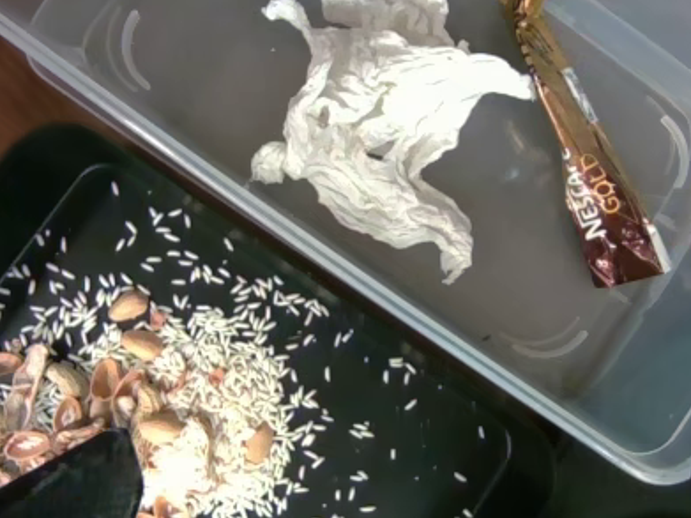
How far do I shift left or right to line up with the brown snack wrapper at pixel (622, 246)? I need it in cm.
right: 9.5
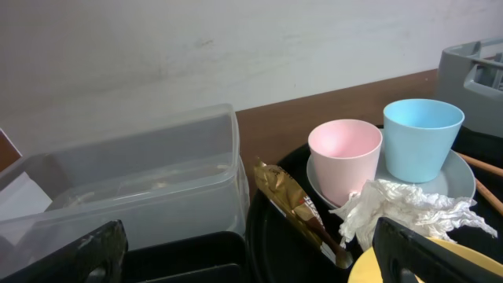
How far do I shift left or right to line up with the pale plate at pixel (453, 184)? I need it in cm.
right: 23.4
